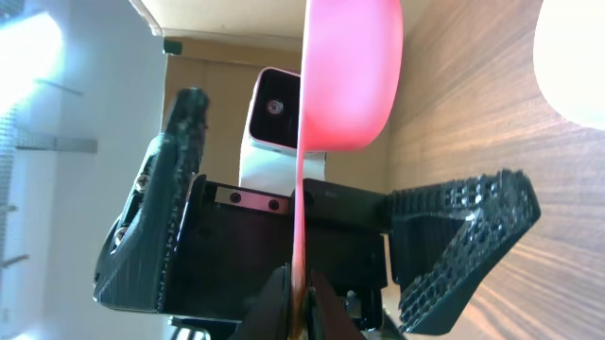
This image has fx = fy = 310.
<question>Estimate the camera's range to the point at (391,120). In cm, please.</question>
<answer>96.8 centimeters.</answer>
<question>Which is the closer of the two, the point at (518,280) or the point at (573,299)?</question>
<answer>The point at (573,299).</answer>
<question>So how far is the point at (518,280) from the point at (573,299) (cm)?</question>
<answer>7.3 centimeters.</answer>
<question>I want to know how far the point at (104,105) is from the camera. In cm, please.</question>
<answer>234.7 centimeters.</answer>
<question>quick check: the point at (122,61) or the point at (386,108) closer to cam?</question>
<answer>The point at (386,108).</answer>
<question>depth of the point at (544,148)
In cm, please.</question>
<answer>35.6 centimeters.</answer>
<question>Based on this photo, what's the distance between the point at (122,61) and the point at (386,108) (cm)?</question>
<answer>276.6 centimeters.</answer>
